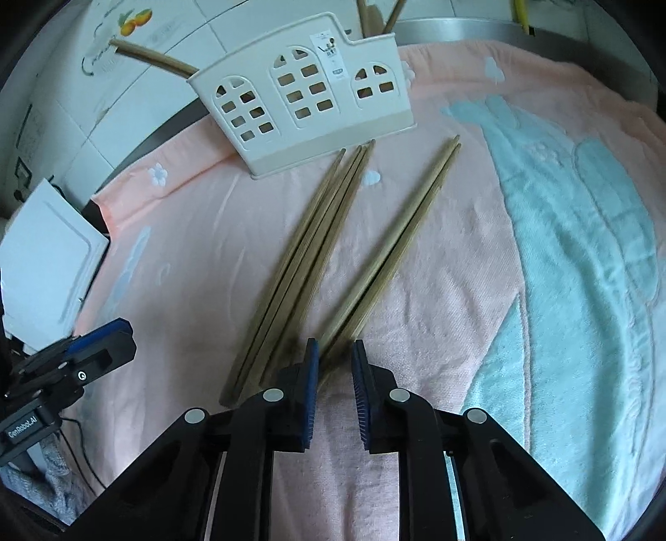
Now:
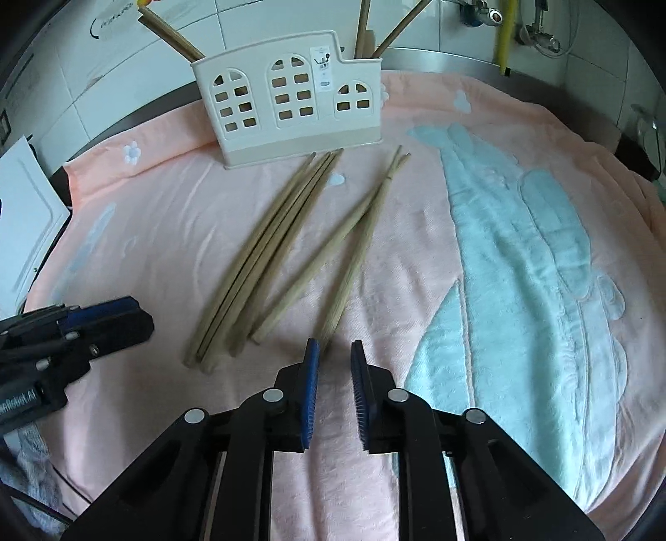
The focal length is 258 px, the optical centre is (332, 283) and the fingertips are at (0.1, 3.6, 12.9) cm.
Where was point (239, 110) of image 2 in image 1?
[251, 117]
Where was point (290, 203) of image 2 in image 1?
[322, 212]
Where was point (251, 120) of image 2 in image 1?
[266, 125]
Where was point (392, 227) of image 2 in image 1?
[438, 231]
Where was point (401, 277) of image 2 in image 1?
[452, 298]
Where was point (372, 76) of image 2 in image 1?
[388, 54]
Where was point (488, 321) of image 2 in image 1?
[552, 345]
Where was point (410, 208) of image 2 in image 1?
[457, 204]
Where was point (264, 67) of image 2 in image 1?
[265, 67]
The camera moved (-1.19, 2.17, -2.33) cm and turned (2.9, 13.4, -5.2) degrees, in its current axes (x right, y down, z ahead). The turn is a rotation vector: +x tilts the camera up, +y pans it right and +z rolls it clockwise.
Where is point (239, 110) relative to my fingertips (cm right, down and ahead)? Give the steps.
Same point in image 1: (251, 117)
Lens distortion: too large to triangulate
Depth by eye ≈ 21.1 cm
Right of the camera ≈ -9.6 cm
Down from the camera ≈ -18.0 cm
Offset = (right, down, depth) - fingertips = (-9.6, -18.0, 21.1) - (0.1, 3.6, 12.9) = (-9.7, -21.6, 8.2) cm
Between the fingers? no
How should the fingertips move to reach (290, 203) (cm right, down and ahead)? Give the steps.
Same point in image 1: (322, 212)
Lens distortion: small
Corrected for the turn = (322, 212) rotated by (-2.9, -13.4, 5.2) degrees = (267, 220)
Disparity in x = 267 - 290 = -23 px
Pixels from centre = 267 - 332 = -65 px
Depth = (focal length * move right - pixels from centre * move ahead) / disparity = (258 * (-1.19) - (-65) * (-2.33)) / (-23) = (-307.02 - 151.45) / (-23) = -458.47 / (-23) = 19.9 cm
Right of the camera ≈ -3.3 cm
Down from the camera ≈ -6.5 cm
Offset = (right, down, depth) - fingertips = (-3.3, -6.5, 19.9) - (0.1, 3.6, 12.9) = (-3.4, -10.1, 7.0) cm
Between the fingers? no
